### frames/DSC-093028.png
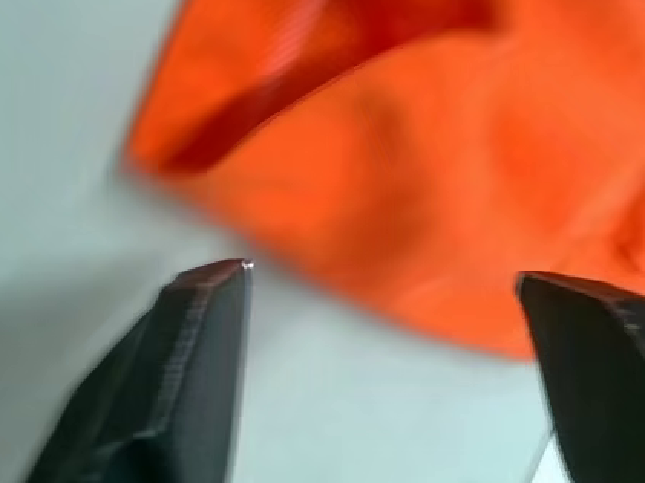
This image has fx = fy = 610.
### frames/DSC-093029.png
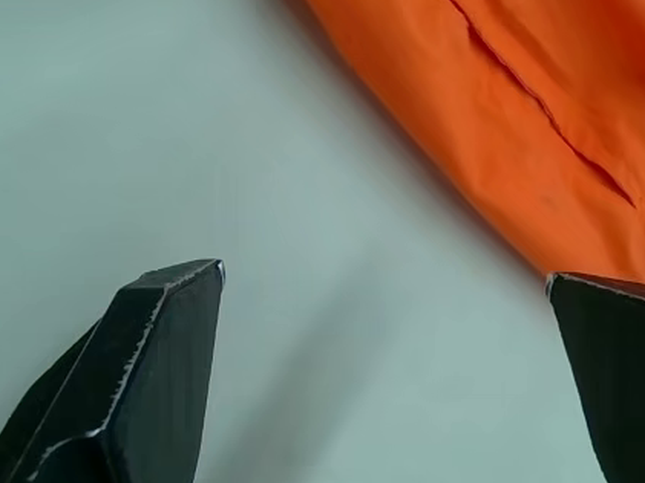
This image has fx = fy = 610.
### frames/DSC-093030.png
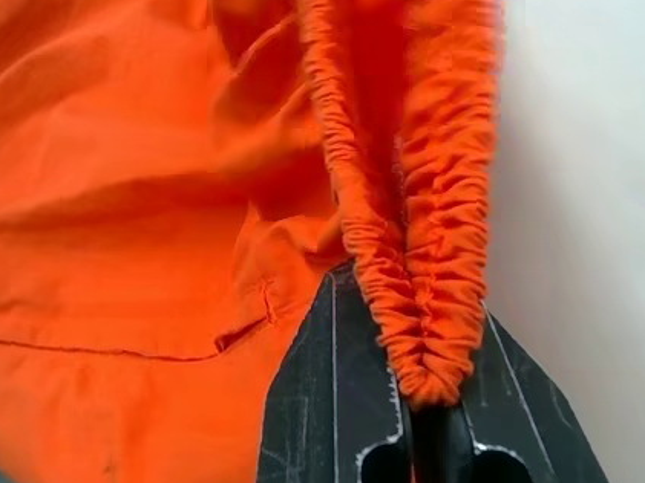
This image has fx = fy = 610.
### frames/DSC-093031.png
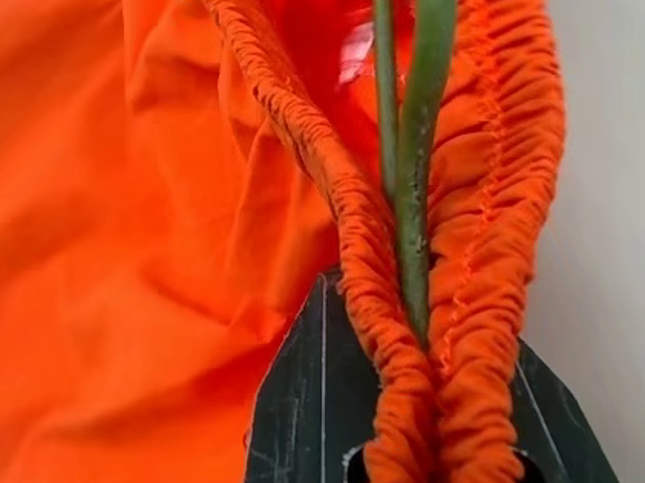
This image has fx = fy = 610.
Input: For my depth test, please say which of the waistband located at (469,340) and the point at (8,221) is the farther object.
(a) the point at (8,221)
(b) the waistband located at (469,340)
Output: (a)
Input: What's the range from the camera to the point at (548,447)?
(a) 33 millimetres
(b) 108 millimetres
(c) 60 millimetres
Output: (c)
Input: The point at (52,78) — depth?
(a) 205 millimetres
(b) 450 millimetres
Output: (a)
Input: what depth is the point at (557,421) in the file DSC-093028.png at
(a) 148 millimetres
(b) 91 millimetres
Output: (b)
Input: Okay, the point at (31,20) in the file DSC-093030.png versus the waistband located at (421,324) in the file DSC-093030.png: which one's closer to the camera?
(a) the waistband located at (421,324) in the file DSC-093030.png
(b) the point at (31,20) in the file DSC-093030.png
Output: (a)
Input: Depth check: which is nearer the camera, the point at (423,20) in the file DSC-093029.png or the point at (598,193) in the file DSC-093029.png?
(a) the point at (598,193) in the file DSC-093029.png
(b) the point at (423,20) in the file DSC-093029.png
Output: (b)
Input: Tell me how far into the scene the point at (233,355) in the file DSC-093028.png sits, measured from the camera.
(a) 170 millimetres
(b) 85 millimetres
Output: (b)
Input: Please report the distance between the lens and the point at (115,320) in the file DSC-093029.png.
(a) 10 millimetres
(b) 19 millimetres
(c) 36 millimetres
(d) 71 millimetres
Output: (d)
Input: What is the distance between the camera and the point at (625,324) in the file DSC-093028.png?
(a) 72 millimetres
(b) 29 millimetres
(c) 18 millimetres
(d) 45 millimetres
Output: (a)
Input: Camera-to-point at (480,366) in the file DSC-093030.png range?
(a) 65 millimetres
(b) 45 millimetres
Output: (a)
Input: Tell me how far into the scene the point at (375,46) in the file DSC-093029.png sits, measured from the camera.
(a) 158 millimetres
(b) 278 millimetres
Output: (a)
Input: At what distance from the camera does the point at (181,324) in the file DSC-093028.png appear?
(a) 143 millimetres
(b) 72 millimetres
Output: (b)
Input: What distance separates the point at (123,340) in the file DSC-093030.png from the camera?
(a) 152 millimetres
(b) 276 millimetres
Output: (a)
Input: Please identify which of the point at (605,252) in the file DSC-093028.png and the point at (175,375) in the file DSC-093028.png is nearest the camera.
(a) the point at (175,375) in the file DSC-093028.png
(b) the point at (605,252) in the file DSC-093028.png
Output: (a)
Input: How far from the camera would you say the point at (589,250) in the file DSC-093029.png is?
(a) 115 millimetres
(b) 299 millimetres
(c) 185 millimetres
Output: (c)
